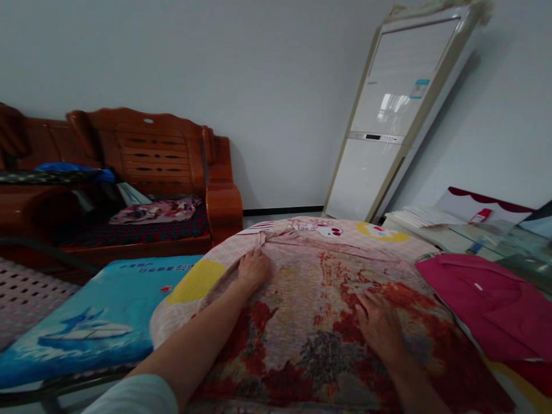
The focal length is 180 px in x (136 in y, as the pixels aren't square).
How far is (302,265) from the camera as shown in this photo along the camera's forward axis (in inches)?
19.71

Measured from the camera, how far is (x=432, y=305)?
36.7cm

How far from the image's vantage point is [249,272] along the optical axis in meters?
0.430

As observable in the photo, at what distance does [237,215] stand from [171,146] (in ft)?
2.446

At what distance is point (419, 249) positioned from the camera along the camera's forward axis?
1.946ft

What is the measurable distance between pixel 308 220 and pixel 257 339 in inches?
21.83

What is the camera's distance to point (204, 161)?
1.267m

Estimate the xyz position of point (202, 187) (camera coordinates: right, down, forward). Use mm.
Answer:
(-459, -163, 1271)

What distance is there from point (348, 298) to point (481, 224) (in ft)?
3.874

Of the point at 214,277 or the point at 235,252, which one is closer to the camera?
the point at 214,277

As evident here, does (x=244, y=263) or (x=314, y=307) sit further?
(x=244, y=263)

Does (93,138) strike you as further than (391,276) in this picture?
Yes

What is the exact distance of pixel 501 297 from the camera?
28.8 centimetres

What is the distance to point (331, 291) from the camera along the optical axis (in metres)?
0.414

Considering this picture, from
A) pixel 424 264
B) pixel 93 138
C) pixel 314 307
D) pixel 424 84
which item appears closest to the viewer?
pixel 314 307

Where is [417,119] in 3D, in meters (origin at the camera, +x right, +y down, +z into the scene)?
(0.832, -0.682, 0.962)

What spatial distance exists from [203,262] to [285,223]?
35.3 centimetres

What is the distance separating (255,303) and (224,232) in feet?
1.911

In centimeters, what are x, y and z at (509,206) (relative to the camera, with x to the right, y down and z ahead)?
(133.3, -0.6, 82.2)

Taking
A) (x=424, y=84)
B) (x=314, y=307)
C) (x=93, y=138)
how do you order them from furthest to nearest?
1. (x=93, y=138)
2. (x=424, y=84)
3. (x=314, y=307)

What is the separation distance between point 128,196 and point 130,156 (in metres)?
0.292

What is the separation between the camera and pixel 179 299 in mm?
415

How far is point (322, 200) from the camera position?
1.690 metres
